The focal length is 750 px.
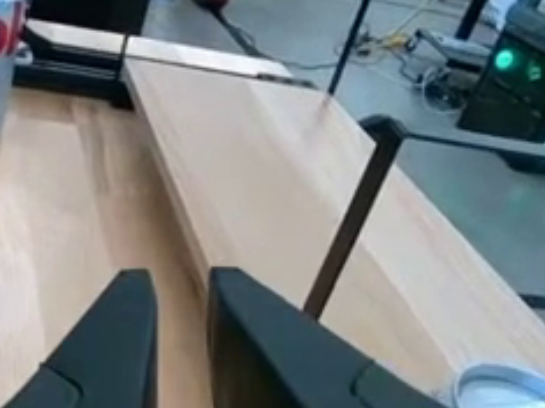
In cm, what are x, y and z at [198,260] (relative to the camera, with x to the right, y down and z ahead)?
(-4.2, 3.1, 41.7)

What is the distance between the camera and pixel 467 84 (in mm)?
3965

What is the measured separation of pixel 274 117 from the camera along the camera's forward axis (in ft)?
2.07

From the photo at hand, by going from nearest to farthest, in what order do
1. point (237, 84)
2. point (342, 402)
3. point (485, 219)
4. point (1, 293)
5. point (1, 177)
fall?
1. point (342, 402)
2. point (1, 293)
3. point (1, 177)
4. point (237, 84)
5. point (485, 219)

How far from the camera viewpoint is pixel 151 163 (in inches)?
22.90

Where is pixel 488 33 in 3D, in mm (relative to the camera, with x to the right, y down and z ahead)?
(1083, -892, 4254)

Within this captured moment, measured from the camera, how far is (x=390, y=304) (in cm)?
43.1

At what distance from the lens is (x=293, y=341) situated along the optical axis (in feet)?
0.28

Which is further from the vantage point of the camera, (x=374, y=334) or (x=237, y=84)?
(x=237, y=84)

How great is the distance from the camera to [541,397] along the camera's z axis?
0.26 metres

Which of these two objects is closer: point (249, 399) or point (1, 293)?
point (249, 399)

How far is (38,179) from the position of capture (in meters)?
0.51

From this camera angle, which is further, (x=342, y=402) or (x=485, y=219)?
(x=485, y=219)

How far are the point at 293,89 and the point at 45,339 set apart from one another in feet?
1.31

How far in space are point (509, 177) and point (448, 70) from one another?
32.10 inches

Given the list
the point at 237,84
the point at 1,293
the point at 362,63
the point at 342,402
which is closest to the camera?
the point at 342,402

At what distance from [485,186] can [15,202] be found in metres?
2.88

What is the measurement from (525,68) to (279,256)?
327.6cm

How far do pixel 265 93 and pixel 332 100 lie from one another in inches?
2.79

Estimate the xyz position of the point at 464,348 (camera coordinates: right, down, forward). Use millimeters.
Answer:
(94, 73, 418)

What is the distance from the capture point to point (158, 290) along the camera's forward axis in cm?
44.4

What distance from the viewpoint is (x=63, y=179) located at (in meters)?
0.52

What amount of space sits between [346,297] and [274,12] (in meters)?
3.92
